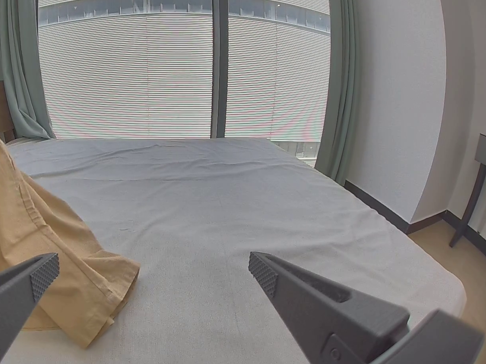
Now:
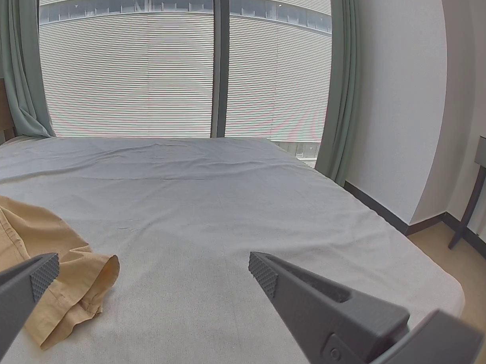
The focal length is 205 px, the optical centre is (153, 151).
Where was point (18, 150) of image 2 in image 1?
[18, 152]
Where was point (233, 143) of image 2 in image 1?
[232, 143]
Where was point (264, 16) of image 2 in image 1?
[262, 16]
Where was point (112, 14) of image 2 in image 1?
[111, 15]
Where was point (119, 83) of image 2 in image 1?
[119, 84]
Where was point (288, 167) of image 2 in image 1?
[288, 167]
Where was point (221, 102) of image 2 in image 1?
[220, 102]
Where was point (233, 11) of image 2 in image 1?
[231, 11]
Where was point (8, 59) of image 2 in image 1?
[8, 61]
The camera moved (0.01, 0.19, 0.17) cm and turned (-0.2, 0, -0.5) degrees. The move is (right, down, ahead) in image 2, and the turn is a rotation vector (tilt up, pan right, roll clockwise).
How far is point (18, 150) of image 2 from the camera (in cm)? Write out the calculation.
Same point in image 1: (18, 152)
Lens distortion: too large to triangulate
Depth ≈ 116.9 cm
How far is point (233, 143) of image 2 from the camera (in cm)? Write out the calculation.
Same point in image 1: (232, 143)
Lens distortion: small
Corrected for the turn = (232, 143) rotated by (0.2, 0, 0.5) degrees = (232, 143)
Shift in x = 232 − 233 = -1 px, too small to triangulate
Depth ≈ 130.7 cm
